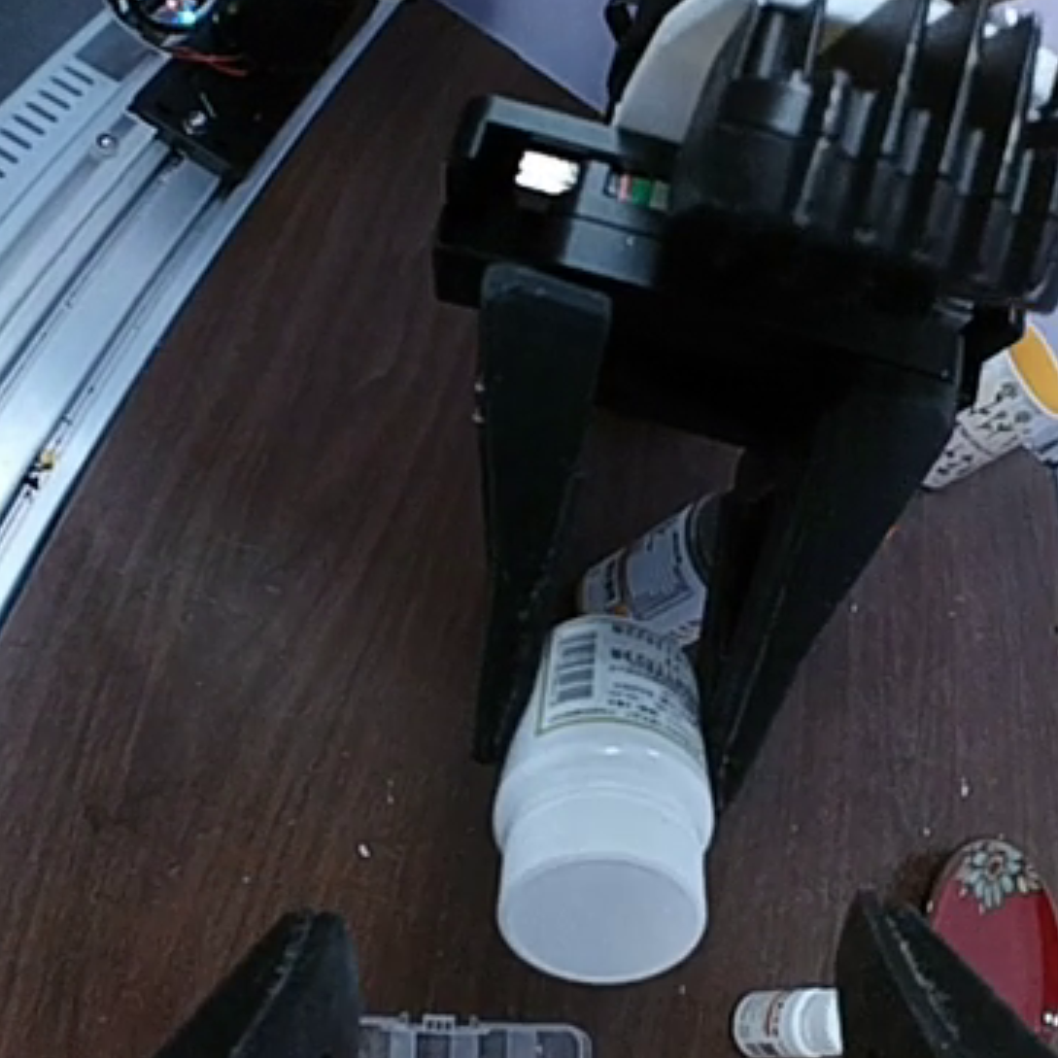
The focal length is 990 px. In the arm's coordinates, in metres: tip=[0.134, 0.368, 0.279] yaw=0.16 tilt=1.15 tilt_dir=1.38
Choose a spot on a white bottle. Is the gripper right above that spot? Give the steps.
White bottle: pixel (604, 817)
Where the gripper would land: (116, 976)
Gap right in the picture ≈ 0.015 m
Gap up in the picture ≈ 0.021 m
Picture right, in the arm's axes = (cos(yaw), sin(yaw)) = (cos(0.16), sin(0.16)) = (0.987, 0.159)
Picture up, in the arm's axes = (-sin(yaw), cos(yaw)) = (-0.159, 0.987)
Move = gap right * picture right + gap up * picture up = 0.015 * (0.987, 0.159) + 0.021 * (-0.159, 0.987) = (0.011, 0.023) m
Target = tip + move = (0.134, 0.368) + (0.011, 0.023) = (0.145, 0.391) m
Distance to move = sqrt(0.011^2 + 0.023^2) = 0.025 m
Lined up (within 0.02 m)? 0.025 >= 0.02, so no
